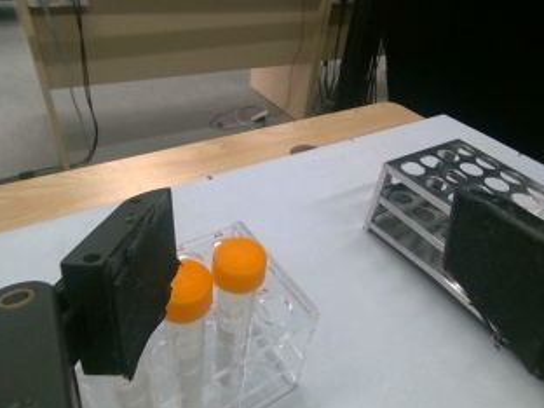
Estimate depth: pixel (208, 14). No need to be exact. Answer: 1.41 m from the camera.
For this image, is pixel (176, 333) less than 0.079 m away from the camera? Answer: No
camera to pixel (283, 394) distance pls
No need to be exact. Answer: It's about 0.22 m away.
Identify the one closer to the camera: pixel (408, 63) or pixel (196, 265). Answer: Pixel (196, 265) is closer.
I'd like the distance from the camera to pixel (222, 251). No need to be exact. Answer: 0.15 m, roughly.
